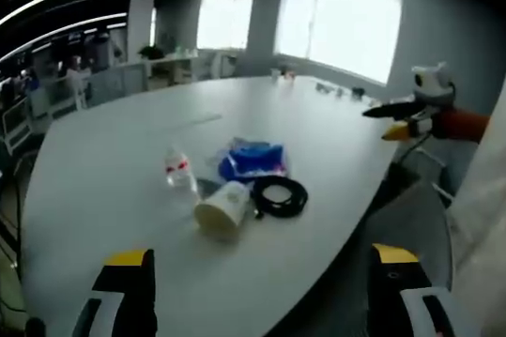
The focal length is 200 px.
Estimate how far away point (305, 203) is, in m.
0.378
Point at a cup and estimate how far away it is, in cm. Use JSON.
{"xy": [222, 209], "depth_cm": 27.1}
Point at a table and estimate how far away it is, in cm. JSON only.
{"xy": [125, 150], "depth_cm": 47.6}
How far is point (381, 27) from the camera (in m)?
1.540
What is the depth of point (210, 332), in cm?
17.7
